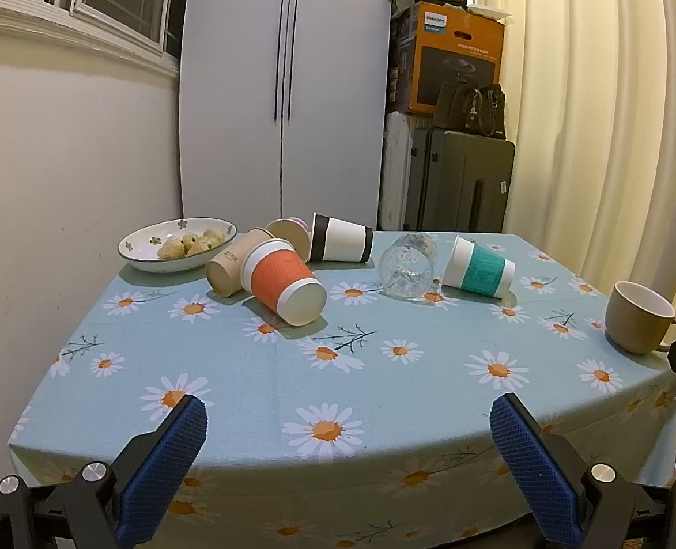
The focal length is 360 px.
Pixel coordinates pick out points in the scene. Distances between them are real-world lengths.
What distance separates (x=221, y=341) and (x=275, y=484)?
0.553 ft

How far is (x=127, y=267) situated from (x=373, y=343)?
416mm

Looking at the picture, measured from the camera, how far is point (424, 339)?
37.1cm

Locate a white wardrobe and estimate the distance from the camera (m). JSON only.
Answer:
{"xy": [286, 70], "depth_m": 1.478}

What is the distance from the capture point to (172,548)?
24.1 centimetres

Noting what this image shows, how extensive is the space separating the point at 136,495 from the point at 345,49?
1.819 meters

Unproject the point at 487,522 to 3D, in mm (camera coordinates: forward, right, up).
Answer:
(341, 189, -313)

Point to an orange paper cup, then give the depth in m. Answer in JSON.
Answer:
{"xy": [283, 287], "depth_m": 0.365}

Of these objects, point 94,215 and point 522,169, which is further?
point 522,169

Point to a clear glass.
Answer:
[407,266]

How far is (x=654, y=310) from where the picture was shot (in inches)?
13.38

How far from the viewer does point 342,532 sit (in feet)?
0.906

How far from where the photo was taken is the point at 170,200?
153.0 centimetres

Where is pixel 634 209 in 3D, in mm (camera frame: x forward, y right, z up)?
(778, 883, 216)

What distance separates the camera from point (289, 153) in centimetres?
165.7

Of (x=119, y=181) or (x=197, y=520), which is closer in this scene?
(x=197, y=520)

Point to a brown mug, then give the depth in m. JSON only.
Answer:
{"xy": [638, 316], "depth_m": 0.311}

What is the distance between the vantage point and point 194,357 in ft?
1.061

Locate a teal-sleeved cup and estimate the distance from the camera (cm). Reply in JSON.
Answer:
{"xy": [479, 275], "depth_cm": 44.3}

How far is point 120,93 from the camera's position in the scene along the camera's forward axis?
881 mm

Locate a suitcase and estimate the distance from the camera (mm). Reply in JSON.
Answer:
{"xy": [459, 185], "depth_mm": 1322}

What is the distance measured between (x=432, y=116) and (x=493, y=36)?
20.53 inches

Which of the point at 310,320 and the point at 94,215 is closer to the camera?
the point at 310,320
